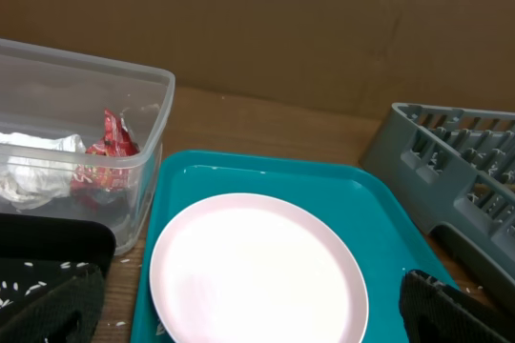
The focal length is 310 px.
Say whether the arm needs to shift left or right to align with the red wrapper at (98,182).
Left, no doubt.
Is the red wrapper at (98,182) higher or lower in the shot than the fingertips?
The red wrapper at (98,182) is higher in the shot.
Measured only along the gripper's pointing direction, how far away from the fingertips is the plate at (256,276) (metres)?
Around 0.137 metres to go.
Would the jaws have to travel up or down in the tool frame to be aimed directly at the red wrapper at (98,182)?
You'd move down.
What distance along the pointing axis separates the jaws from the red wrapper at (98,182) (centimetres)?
Roughly 13.0 centimetres ahead of the tips.
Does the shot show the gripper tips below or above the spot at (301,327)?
The gripper tips appear above the spot at (301,327) in the shot.
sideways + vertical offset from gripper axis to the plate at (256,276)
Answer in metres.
It's 0.003 metres right and 0.134 metres down.
